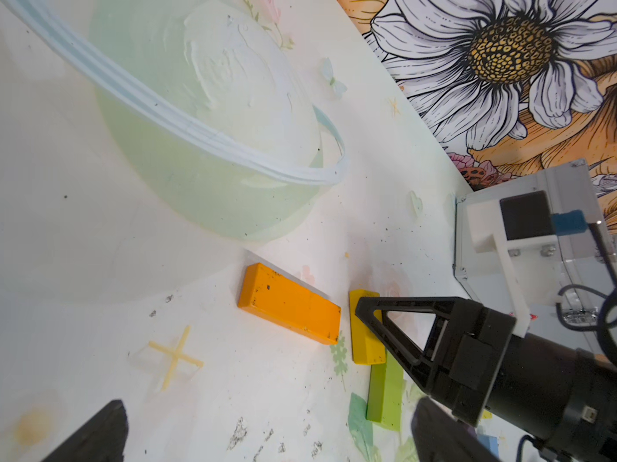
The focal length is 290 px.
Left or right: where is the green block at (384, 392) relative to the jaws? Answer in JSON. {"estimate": "right"}
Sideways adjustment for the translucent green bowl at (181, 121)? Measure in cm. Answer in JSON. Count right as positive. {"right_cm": -6.0}
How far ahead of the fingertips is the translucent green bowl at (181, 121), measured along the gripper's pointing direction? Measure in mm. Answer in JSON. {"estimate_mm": 144}
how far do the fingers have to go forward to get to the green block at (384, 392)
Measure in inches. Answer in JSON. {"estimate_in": 4.3}
